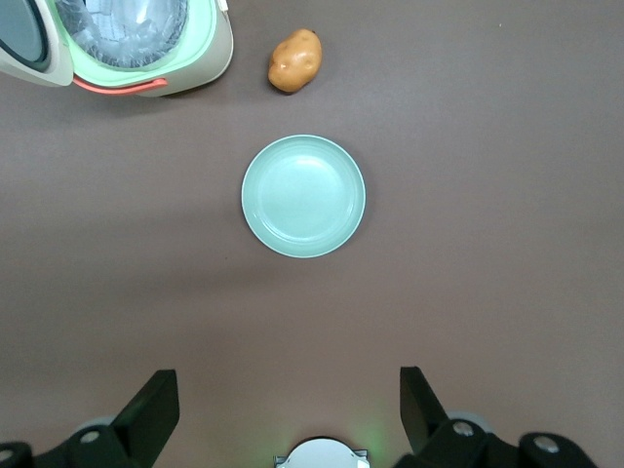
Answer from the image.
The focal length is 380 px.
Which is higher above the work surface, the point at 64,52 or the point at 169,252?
Of the point at 64,52 and the point at 169,252, the point at 64,52 is higher.
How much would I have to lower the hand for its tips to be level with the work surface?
To bring its tips level with the work surface, the hand must descend 0.492 m.
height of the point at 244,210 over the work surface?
The point at 244,210 is 0.020 m above the work surface.
